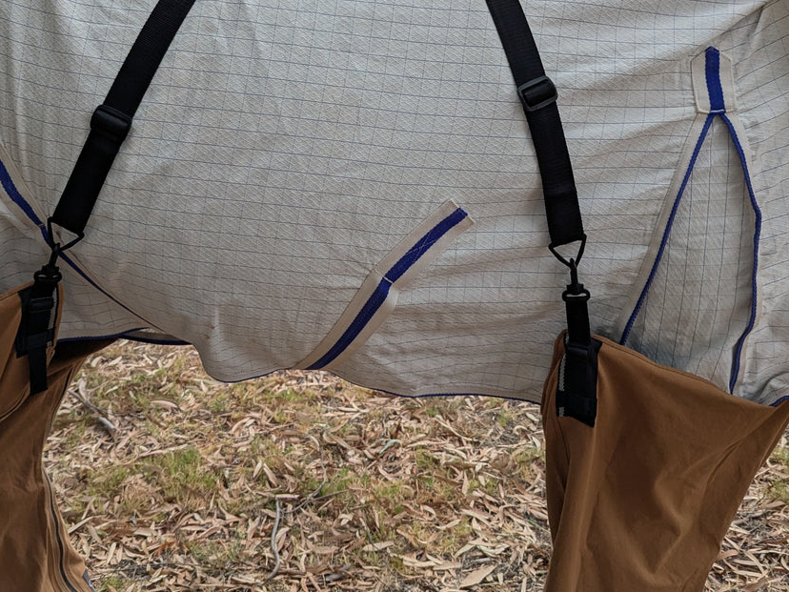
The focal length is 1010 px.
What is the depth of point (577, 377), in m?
1.019
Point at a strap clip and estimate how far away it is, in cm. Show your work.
Pixel: (38, 324)
Opposite edges: (30, 394), (46, 265)
Apparent span = √((46 − 30)² + (394 − 265)²) = 130 px
True span ≈ 14.0 cm
Distance = focal length × true span / apparent span = 1010 × 14.0 / 130 = 108.8 cm
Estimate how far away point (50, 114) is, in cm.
102.2
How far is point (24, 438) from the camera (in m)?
1.435
